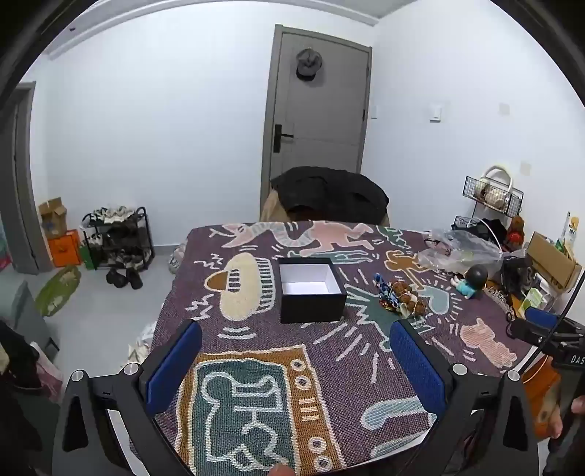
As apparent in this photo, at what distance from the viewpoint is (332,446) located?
0.18 m

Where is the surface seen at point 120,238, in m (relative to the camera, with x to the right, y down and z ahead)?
(-1.432, -0.130, 1.450)

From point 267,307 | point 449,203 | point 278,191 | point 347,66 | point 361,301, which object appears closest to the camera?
point 267,307

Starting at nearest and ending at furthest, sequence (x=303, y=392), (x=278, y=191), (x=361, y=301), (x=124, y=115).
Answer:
1. (x=303, y=392)
2. (x=361, y=301)
3. (x=278, y=191)
4. (x=124, y=115)

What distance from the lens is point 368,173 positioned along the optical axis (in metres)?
1.77

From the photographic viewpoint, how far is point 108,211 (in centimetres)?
136.3

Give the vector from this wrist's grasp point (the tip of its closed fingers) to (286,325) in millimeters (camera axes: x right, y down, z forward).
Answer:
(-13, 80, 223)

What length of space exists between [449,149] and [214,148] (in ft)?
5.33

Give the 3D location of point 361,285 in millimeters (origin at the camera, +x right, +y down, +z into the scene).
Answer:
(145, 66, 470)

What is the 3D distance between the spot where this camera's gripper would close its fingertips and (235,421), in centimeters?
18.6

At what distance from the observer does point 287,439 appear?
189 mm

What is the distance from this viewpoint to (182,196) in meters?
1.66

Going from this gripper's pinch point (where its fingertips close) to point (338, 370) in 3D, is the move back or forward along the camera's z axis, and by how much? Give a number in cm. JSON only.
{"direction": "forward", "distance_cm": 14.9}

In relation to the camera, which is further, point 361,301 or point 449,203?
point 449,203

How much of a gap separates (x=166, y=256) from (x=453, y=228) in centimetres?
213.1

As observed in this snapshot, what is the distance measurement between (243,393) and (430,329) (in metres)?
0.34

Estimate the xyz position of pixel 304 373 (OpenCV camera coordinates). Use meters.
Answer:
(0.014, 0.159, 0.272)

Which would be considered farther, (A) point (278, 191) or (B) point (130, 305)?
(B) point (130, 305)

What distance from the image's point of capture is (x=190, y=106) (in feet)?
4.32

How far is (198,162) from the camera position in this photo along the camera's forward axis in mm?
1562

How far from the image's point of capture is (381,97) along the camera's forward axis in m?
1.41

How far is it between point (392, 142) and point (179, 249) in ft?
5.14

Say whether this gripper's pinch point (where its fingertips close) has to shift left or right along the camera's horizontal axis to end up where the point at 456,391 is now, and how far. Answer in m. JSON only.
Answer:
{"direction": "right", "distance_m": 0.056}

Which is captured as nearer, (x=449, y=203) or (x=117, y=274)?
(x=449, y=203)

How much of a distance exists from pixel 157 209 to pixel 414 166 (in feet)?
6.55

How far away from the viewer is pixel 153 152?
4.623 feet

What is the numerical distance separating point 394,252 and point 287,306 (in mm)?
426
